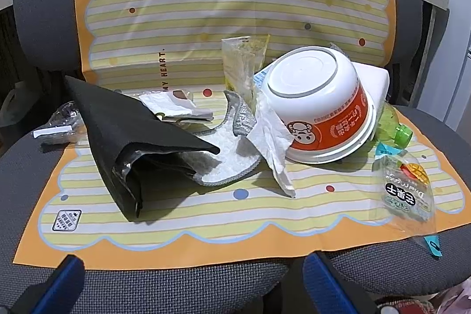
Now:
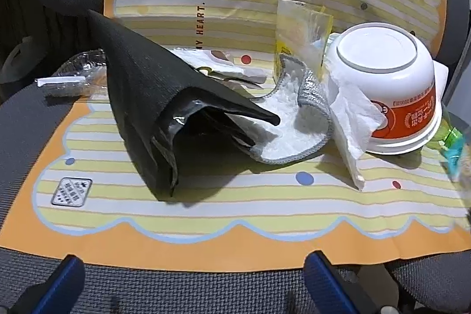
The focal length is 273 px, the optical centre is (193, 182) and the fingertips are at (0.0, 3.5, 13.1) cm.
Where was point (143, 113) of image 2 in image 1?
[106, 161]
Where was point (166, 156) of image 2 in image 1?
[127, 190]
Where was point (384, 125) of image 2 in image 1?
[312, 139]
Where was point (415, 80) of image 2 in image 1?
[333, 96]
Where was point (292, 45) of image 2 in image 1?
[234, 81]
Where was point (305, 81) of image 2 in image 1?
[238, 114]
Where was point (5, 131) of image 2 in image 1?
[11, 176]
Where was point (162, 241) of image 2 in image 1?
[130, 250]
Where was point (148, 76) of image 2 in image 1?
[104, 134]
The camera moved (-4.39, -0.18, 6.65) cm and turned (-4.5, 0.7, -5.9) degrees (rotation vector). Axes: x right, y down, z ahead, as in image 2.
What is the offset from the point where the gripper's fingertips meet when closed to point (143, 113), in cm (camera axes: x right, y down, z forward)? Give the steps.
Same point in image 1: (106, 161)
Lens distortion: too large to triangulate
Estimated depth ≈ 14.8 cm
Right of the camera ≈ -2.8 cm
Down from the camera ≈ -3.9 cm
Offset = (right, down, depth) − fingertips = (-2.8, -3.9, 14.8) − (0.0, 3.5, 13.1) = (-2.8, -7.4, 1.7) cm
Between the fingers? no
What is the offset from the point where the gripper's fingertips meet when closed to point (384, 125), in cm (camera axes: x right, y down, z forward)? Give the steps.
Same point in image 1: (312, 139)
Lens distortion: too large to triangulate
Estimated depth ≈ 19.7 cm
Right of the camera ≈ 17.2 cm
Down from the camera ≈ -5.2 cm
Offset = (right, down, depth) − fingertips = (17.2, -5.2, 19.7) − (0.0, 3.5, 13.1) = (17.2, -8.7, 6.6) cm
Between the fingers? no
